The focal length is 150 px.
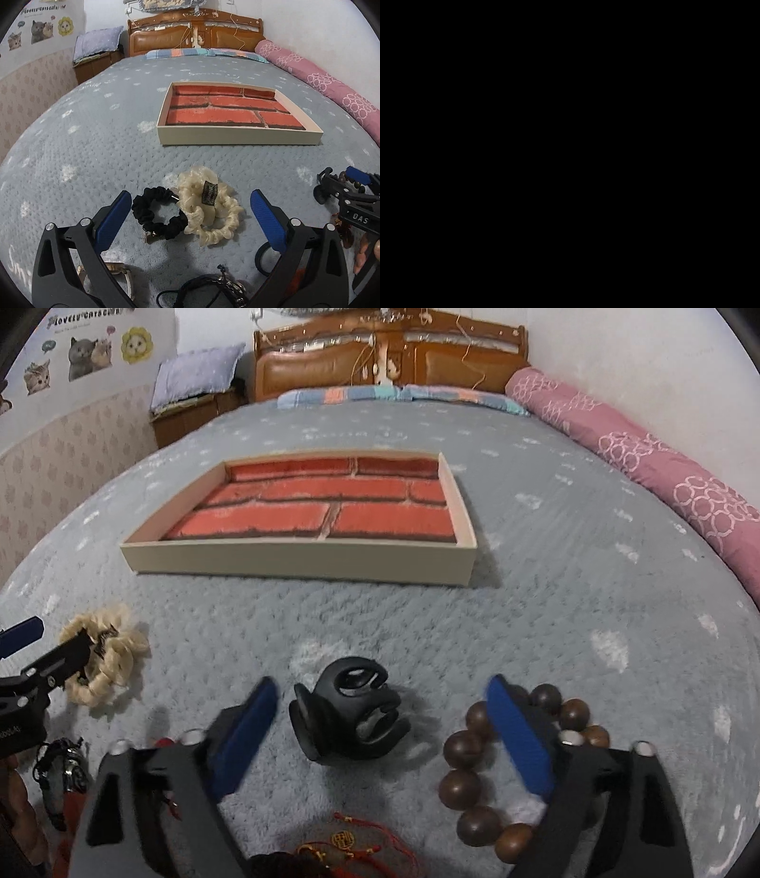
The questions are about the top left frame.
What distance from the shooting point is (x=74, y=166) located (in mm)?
193

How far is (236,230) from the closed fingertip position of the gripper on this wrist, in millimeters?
69

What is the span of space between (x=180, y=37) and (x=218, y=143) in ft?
5.778

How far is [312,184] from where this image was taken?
0.167m

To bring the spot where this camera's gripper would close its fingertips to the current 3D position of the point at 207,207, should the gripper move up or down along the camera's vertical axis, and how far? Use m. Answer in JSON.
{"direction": "down", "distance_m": 0.022}

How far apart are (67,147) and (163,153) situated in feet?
0.697

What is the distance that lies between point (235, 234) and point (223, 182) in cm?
6.8

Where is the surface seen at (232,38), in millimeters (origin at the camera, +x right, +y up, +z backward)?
(527, 1398, -1361)

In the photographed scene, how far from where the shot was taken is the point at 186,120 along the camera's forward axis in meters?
0.285

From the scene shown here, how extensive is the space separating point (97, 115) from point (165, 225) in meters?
0.337

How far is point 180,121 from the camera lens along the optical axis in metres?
0.282

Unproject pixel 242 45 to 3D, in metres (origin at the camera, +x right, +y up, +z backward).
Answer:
(0.643, 1.315, -1.385)

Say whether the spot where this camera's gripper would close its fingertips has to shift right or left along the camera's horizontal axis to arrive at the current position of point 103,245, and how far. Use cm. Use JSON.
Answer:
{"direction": "left", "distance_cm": 4.9}

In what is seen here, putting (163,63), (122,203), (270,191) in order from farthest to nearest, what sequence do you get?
(163,63), (270,191), (122,203)

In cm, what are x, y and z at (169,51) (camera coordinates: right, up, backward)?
(-19.9, 98.6, -119.7)

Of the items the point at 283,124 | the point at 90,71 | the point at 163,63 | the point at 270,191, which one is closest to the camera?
the point at 270,191

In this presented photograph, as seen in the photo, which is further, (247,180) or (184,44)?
(184,44)

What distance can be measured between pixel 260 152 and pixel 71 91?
3.154 feet

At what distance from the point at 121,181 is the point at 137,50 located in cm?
186.5

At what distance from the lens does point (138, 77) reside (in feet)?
1.985

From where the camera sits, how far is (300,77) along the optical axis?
2.607 ft

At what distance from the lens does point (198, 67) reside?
0.730m

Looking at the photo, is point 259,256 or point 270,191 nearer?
point 259,256

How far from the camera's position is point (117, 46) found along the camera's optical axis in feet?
4.040

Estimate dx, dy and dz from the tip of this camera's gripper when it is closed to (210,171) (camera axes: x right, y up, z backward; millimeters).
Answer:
(24, 11, -44)

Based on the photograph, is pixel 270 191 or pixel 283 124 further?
pixel 283 124

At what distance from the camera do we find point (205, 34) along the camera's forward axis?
1.373 m
